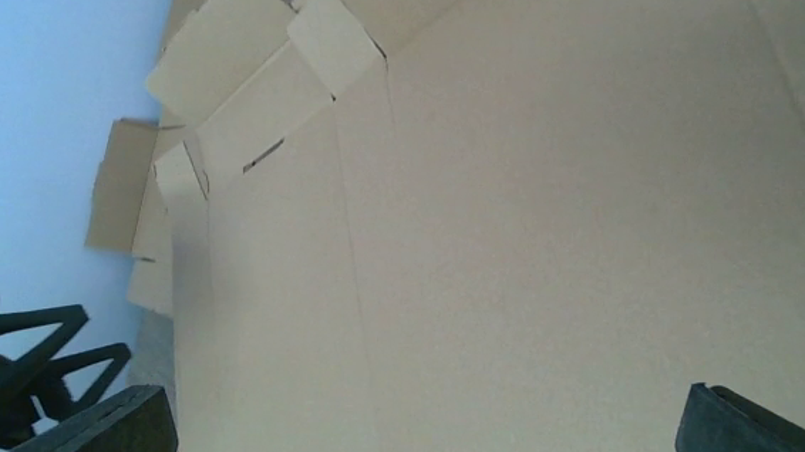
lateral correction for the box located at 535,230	right
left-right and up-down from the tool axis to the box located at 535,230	right 52 millimeters; down 47 millimeters
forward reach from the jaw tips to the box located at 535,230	167 millimeters
